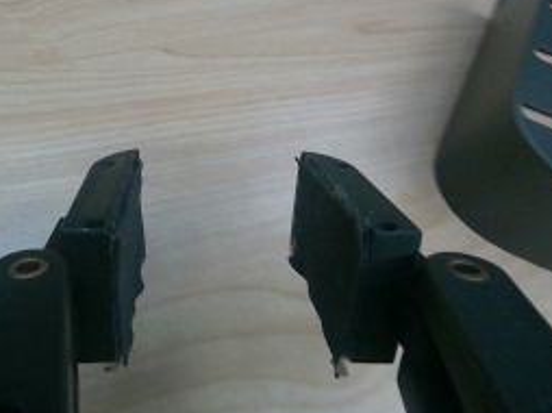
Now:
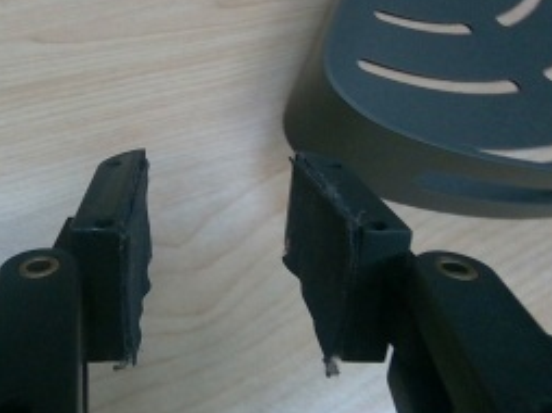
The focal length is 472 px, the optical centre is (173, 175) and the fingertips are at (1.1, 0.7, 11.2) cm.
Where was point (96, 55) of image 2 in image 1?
[231, 74]
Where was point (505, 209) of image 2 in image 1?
out of view
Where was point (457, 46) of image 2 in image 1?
out of view
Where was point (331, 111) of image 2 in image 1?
[515, 168]
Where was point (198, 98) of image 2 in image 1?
[340, 132]
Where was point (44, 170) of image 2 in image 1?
[175, 198]
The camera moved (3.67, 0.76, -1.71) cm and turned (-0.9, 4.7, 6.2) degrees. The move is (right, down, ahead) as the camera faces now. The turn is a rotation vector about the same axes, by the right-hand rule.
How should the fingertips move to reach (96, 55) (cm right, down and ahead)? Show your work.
Same point in image 1: (231, 74)
Lens distortion: small
With the camera's turn undone = (231, 74) rotated by (0.9, -4.7, -6.2) degrees = (181, 63)
Disparity in x = 181 - 96 = 85 px
Pixels from centre = 181 - 173 = 8 px
Depth = (focal length * move right - pixels from centre * move ahead) / disparity = (472 * 3.67 - 8 * (-1.71)) / 85 = (1732.24 - (-13.68)) / 85 = 1745.92 / 85 = 20.5 cm
Right of the camera = (x - centre x) * depth / focal length = (96 - 173) * 20.5 / 472 = -3.3 cm
Down from the camera = (y - centre y) * depth / focal length = (55 - 175) * 20.5 / 472 = -5.2 cm
Offset = (right, down, depth) - fingertips = (-3.3, -5.2, 20.5) - (1.1, 0.7, 11.2) = (-4.4, -5.9, 9.3) cm
Between the fingers? no
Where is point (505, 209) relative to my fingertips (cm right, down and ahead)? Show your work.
Same point in image 1: out of view, so can't triangulate
Depth: about 19.4 cm
Right of the camera: about 13.8 cm
Down from the camera: about 1.4 cm
Offset = (right, down, depth) - fingertips = (13.8, 1.4, 19.4) - (1.1, 0.7, 11.2) = (12.7, 0.7, 8.2) cm
Between the fingers? no
